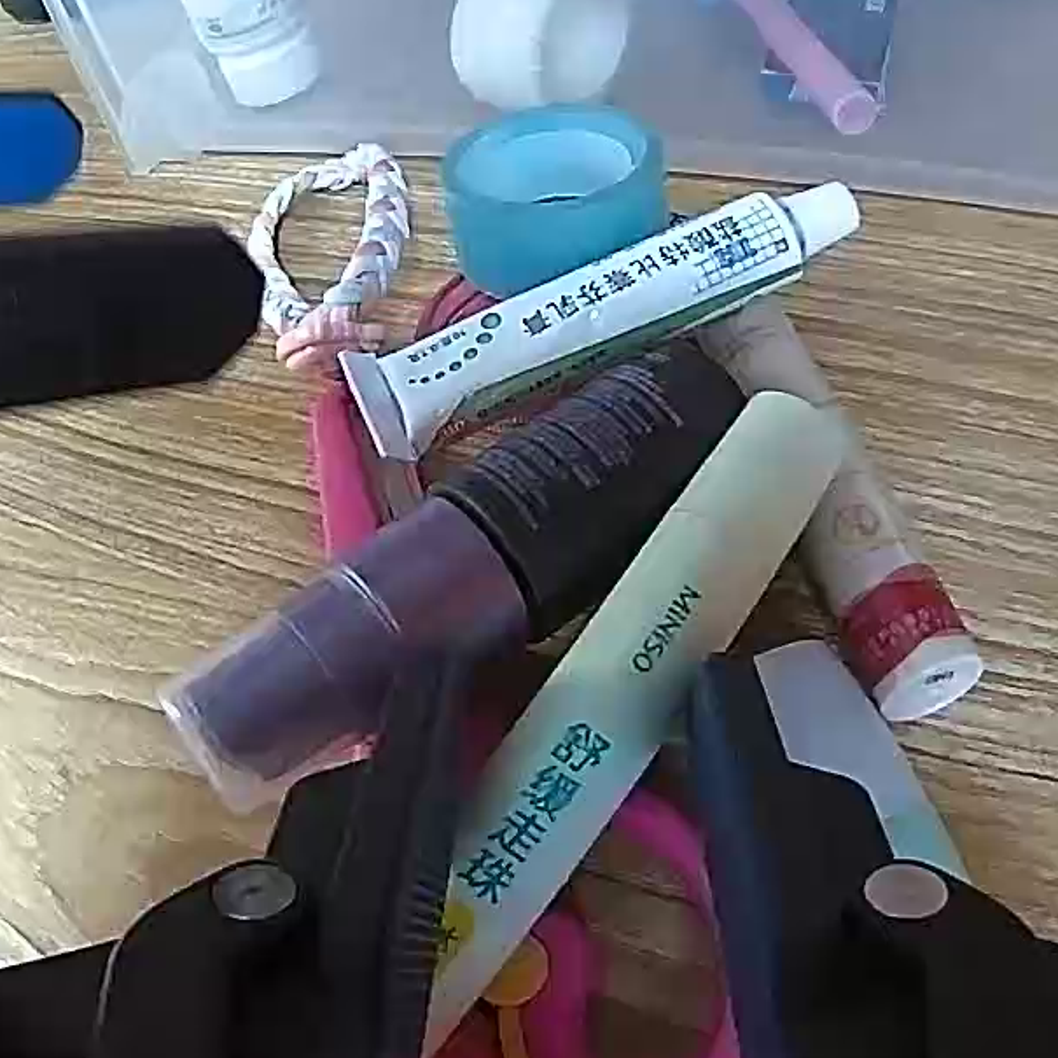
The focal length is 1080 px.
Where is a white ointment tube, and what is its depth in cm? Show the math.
Pixel: (605, 305)
Opposite edges: (362, 416), (860, 208)
Size in the image = √((860 - 362)² + (416 - 208)²) = 540 px
Physical size ≈ 8.6 cm
Distance = focal length × physical size / size in the image = 1080 × 8.6 / 540 = 17.2 cm
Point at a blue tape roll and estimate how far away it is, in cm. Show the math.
Pixel: (553, 182)
Opposite edges: (448, 216), (667, 173)
Size in the image = √((667 - 448)² + (216 - 173)²) = 223 px
Physical size ≈ 3.8 cm
Distance = focal length × physical size / size in the image = 1080 × 3.8 / 223 = 18.4 cm
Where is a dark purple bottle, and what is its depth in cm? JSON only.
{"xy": [448, 593], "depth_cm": 13.1}
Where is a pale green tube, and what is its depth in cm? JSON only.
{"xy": [640, 698], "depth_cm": 11.9}
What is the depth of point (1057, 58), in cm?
16.6
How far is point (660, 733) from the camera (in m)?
0.120
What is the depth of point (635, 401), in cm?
14.8
